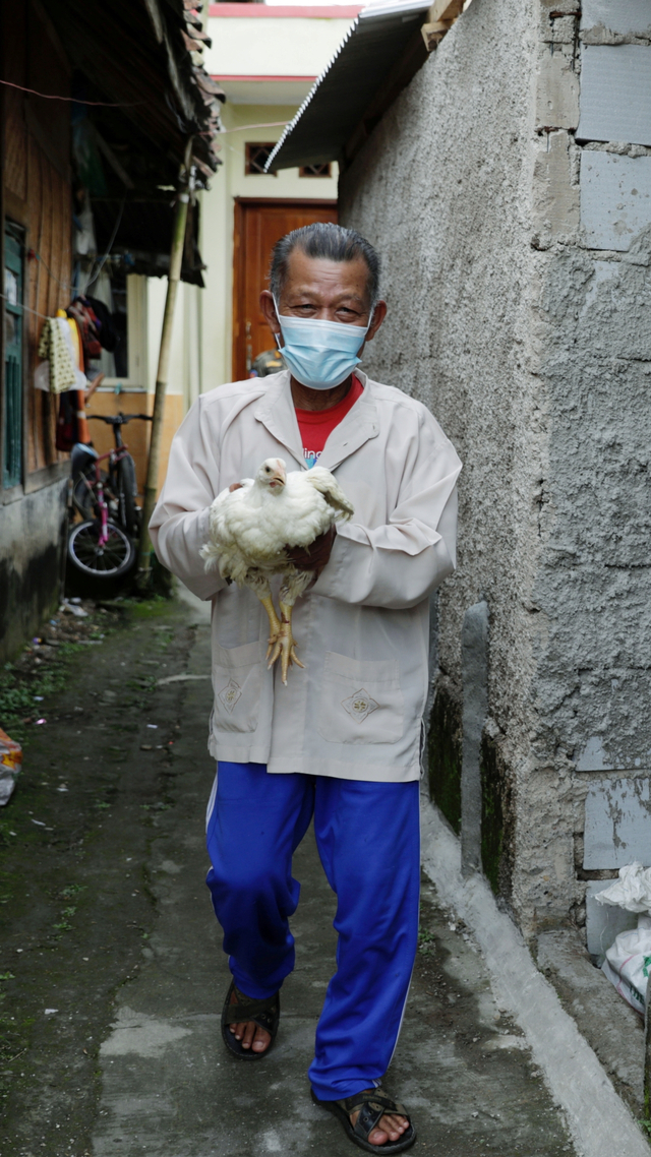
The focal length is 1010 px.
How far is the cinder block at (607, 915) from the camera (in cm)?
293.8
